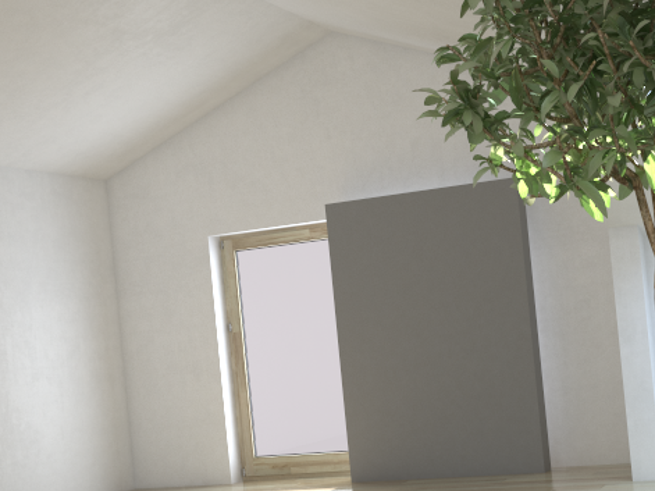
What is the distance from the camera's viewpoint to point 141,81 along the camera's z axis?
9670 mm

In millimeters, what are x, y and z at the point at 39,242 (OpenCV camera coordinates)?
(-2346, -14, 10306)

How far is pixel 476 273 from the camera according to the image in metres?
9.41

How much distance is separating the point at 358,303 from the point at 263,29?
88.6 inches

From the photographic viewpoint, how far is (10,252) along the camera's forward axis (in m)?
9.96

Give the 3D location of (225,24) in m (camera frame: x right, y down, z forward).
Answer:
(-0.75, -1.64, 9.38)

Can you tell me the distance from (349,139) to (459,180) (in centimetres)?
103

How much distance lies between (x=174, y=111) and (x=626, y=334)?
4.35m

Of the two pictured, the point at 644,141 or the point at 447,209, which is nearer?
the point at 644,141

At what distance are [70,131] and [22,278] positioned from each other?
1.24m

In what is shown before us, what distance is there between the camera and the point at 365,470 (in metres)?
9.75

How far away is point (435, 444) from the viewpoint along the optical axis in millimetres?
9502

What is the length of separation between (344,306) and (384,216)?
80cm

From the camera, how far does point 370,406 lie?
32.0 ft

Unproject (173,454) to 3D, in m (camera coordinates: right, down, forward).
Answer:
(-1.36, 1.84, 10.89)

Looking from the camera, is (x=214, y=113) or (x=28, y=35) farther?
(x=214, y=113)

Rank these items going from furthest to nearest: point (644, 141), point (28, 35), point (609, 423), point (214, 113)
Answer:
1. point (214, 113)
2. point (609, 423)
3. point (28, 35)
4. point (644, 141)

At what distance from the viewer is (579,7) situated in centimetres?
213

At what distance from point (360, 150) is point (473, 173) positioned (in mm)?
998

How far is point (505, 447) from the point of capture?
9254 mm

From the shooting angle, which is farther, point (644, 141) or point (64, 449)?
point (64, 449)

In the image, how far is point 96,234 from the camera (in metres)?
11.0

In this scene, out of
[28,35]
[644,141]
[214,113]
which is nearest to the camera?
[644,141]
